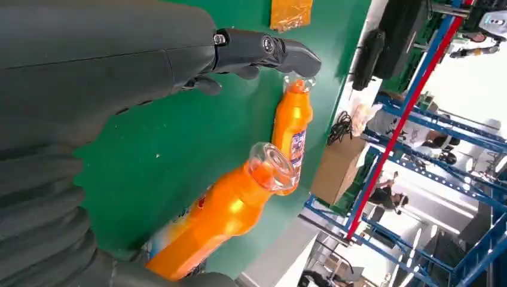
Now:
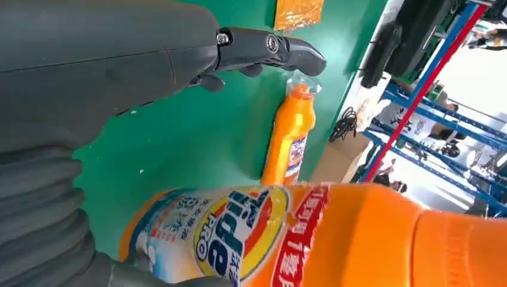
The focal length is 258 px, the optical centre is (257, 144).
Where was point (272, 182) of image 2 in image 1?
hidden
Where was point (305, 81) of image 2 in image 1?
[301, 77]
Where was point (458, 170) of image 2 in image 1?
[457, 175]
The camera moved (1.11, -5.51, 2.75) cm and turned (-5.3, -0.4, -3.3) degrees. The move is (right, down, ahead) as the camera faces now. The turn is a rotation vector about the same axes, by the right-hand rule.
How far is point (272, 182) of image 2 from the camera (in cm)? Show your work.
In image 1: hidden, so can't triangulate
Estimated depth ≈ 51.8 cm
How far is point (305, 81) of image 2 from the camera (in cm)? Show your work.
In image 1: (301, 77)
Lens distortion: small
Corrected for the turn = (301, 77) rotated by (5.3, 0.4, 3.3) degrees = (309, 54)
Parallax in y = 54 − 81 = -27 px
Pixels from centre = 54 − 144 = -90 px
Depth = (focal length × move down − pixels from centre × move ahead) ÷ parallax = (258 × (-5.51) − (-90) × 2.75) ÷ (-27) = (-1421.58 − (-247.5)) ÷ (-27) = -1174.08 ÷ (-27) = 43.5 cm
